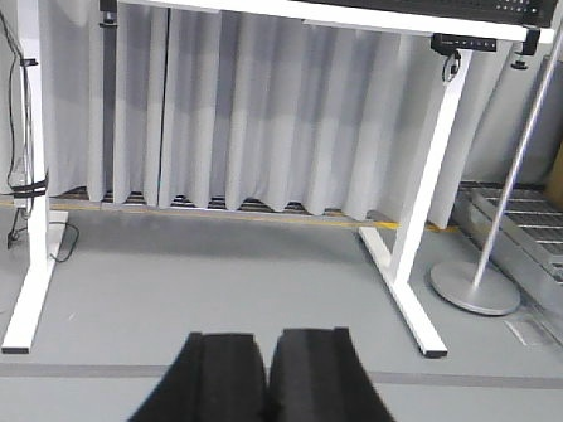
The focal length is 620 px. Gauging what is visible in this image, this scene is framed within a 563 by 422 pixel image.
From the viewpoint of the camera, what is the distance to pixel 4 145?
6.493 feet

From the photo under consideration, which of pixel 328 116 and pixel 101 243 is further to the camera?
pixel 328 116

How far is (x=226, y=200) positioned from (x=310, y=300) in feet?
1.777

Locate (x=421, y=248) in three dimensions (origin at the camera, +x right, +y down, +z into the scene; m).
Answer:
(0.489, 0.133, 2.195)

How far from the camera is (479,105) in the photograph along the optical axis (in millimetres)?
2140

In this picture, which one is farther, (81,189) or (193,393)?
(81,189)

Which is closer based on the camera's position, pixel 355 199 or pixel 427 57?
pixel 427 57

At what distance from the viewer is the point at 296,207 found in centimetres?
226.4

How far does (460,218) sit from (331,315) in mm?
831

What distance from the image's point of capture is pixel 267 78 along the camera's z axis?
6.640 feet

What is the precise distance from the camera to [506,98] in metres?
2.319

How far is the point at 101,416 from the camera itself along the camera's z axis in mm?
1288

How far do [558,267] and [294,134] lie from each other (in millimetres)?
913

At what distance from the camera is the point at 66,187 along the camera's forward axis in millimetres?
2093

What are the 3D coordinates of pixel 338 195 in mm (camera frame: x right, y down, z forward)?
(206, -55, 2269)

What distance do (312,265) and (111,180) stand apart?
73.0 cm

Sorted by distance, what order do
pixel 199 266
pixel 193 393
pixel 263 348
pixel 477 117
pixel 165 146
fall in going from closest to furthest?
pixel 193 393
pixel 263 348
pixel 199 266
pixel 165 146
pixel 477 117

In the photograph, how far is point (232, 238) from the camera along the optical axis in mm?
2052

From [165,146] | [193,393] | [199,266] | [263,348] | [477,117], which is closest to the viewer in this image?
[193,393]

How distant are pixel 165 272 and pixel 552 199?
4.426 feet

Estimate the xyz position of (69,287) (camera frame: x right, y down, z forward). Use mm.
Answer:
(-573, 208, 1678)

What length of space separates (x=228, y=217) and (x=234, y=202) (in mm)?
59

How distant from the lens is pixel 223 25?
6.240 ft
